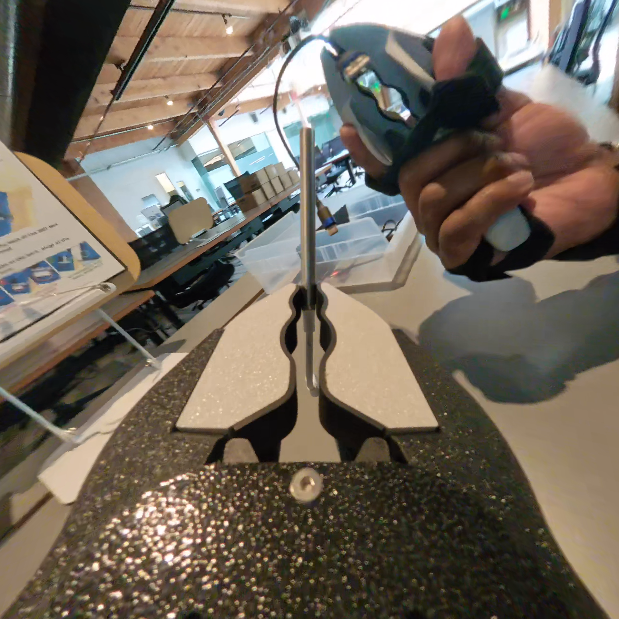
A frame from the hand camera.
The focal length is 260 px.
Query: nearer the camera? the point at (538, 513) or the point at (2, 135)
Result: The point at (538, 513).
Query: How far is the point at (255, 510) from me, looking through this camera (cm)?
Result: Around 4.6 cm.
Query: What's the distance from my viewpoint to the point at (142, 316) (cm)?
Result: Around 153.0 cm.
